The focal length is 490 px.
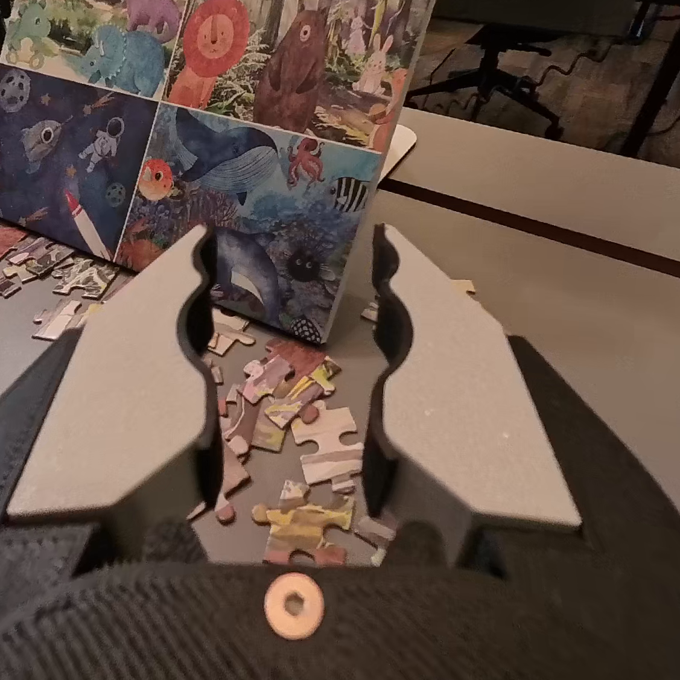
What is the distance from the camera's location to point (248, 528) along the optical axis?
213mm

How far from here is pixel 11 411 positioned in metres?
0.073

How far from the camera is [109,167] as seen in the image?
297 mm

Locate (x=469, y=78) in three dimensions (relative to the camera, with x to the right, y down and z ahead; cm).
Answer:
(55.1, -115.7, 204.1)

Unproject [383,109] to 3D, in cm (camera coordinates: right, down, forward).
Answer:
(2.2, -12.4, 24.7)

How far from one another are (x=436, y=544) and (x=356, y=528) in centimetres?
16.2

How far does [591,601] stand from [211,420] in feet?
0.170

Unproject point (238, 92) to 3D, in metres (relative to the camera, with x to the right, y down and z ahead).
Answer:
(-0.063, -0.150, 0.268)

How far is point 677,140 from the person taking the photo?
2112 millimetres

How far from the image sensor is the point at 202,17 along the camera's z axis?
268mm

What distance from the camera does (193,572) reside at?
0.056m

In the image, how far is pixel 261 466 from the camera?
232 millimetres

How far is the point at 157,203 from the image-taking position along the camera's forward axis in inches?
11.45

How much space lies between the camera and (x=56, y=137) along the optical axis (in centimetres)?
30.6

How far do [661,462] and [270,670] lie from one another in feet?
0.839
